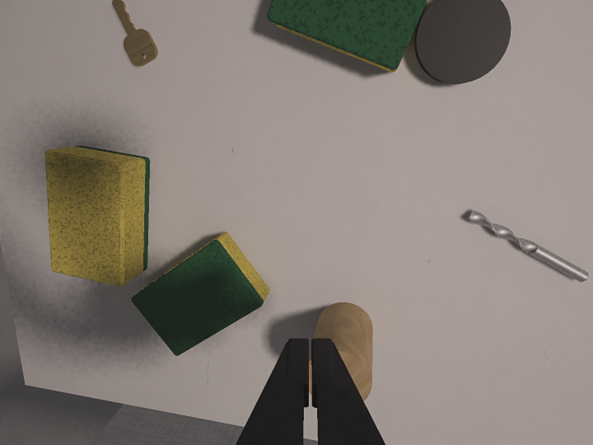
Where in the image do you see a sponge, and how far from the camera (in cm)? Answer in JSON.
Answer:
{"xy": [202, 295], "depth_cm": 31.8}

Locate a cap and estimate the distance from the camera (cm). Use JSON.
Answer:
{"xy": [462, 39], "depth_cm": 24.7}

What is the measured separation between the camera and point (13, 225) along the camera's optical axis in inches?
14.39

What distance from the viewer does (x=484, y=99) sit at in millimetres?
266

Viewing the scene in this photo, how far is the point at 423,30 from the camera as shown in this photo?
250 mm

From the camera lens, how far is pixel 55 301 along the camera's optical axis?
38.1cm

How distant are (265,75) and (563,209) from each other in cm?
22.6

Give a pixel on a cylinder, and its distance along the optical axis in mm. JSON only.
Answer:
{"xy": [348, 341], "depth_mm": 273}

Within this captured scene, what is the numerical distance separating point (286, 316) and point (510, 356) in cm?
17.7

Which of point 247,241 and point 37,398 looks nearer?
point 247,241

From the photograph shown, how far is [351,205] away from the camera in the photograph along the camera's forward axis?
0.993ft

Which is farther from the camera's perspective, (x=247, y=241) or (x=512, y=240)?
(x=247, y=241)

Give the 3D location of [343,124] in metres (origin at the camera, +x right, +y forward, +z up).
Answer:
(0.034, 0.287, 0.070)

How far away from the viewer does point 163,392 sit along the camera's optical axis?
38.8cm

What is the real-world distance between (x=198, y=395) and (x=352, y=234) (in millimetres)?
216

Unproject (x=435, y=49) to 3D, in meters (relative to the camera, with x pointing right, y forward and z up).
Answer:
(0.086, 0.252, 0.108)

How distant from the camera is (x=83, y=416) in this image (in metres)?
1.311

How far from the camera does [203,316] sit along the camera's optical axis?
1.059 ft

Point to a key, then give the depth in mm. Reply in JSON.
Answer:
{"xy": [135, 38], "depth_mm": 294}

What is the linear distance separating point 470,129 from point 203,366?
11.66 inches

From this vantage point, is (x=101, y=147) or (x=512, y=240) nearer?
(x=512, y=240)
